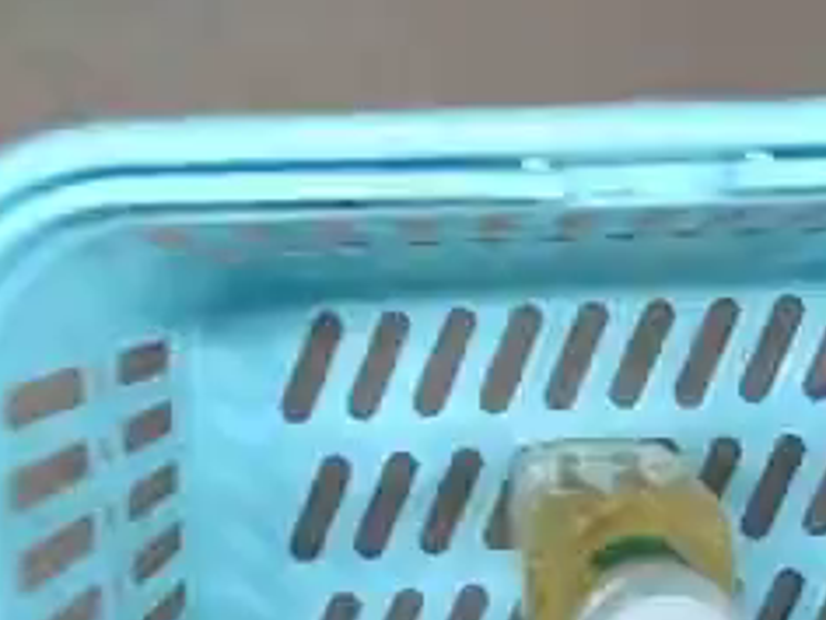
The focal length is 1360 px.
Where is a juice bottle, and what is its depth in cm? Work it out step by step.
Position in the image: (617, 527)
Opposite edges: (529, 607), (737, 578)
Size in pixels = sqrt((737 - 529)^2 + (607 - 578)^2) = 210 px
Physical size ≈ 5.5 cm
Depth = focal length * physical size / size in pixels = 1360 * 5.5 / 210 = 35.6 cm
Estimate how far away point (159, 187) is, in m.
0.265
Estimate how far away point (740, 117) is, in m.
0.267
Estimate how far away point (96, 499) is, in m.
0.356
